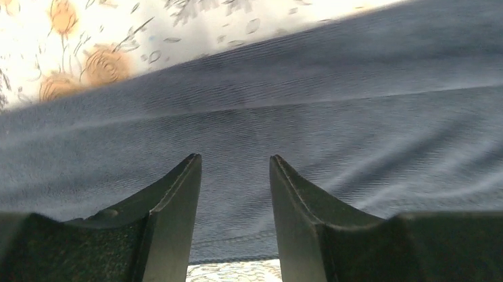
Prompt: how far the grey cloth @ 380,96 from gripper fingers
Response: Around 8.7 centimetres to the grey cloth @ 380,96.

